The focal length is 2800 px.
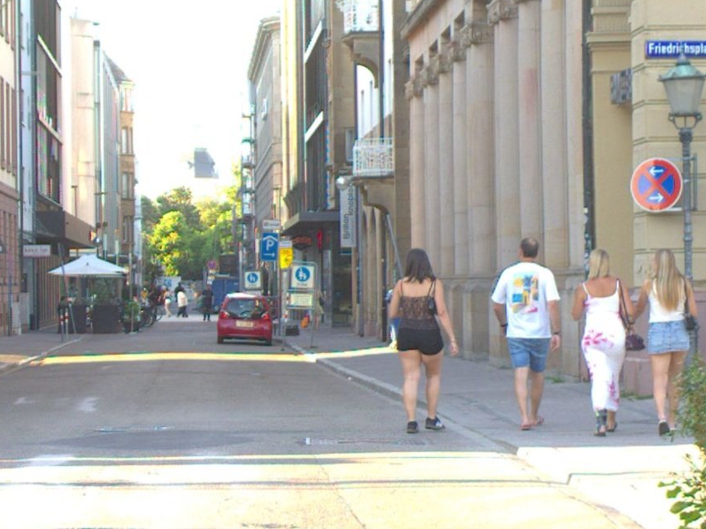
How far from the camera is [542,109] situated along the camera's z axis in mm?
45008

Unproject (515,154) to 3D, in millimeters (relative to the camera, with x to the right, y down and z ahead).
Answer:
(2855, -1925, 49550)

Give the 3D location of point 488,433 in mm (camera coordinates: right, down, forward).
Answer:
(1227, 1523, 25375)

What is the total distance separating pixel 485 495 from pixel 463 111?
3828 centimetres

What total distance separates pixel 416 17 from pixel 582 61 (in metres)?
31.6

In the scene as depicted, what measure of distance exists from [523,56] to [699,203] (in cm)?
1473

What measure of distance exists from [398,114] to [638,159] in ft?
139

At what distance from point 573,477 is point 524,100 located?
25701 mm

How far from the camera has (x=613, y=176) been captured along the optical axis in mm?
35577

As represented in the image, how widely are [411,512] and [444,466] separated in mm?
3850

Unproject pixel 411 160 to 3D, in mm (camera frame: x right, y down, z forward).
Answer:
(1504, -2682, 72904)

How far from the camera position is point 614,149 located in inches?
1402

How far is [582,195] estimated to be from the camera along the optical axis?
39294 mm

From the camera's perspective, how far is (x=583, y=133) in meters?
39.3

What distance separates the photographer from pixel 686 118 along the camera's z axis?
3150 cm

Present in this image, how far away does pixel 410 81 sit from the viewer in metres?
72.8

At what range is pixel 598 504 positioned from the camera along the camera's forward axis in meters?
17.6

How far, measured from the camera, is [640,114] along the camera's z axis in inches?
1396
